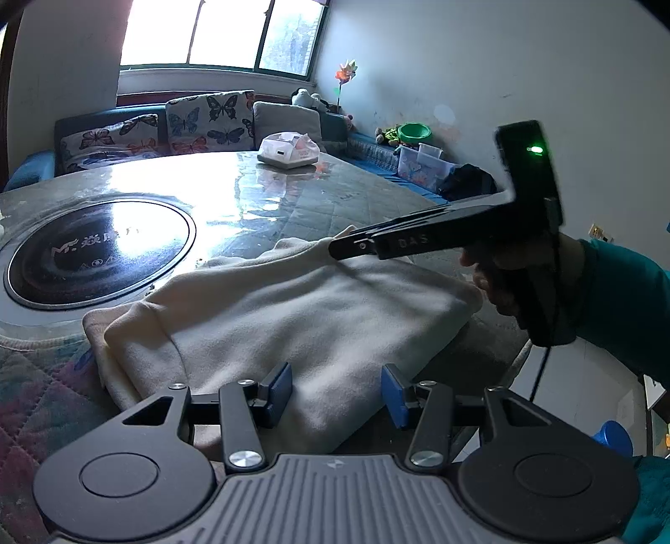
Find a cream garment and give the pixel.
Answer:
[293,318]

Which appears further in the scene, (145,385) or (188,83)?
(188,83)

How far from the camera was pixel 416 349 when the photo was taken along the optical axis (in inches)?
7.37

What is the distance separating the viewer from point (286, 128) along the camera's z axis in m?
1.976

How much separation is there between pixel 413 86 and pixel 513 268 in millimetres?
2565

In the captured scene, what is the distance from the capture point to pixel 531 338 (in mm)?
215

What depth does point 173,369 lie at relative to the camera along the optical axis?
14.2cm

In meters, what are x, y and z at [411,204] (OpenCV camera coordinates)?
(0.143, -0.169, 0.554)

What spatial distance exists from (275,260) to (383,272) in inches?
3.60

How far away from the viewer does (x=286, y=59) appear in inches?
98.40

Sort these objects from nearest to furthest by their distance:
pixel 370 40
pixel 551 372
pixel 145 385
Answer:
pixel 145 385, pixel 551 372, pixel 370 40

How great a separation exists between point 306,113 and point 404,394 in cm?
244.9

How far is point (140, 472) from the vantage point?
48mm

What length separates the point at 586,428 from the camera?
1042mm

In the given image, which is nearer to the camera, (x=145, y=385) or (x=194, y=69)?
(x=145, y=385)

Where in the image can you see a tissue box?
(289, 153)

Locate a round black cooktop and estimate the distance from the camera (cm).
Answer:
(101, 251), 24.1 cm

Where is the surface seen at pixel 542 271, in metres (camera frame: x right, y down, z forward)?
(0.147, -0.016, 0.185)

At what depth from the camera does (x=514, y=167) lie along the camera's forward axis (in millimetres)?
159

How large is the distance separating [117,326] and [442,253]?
14.56 inches
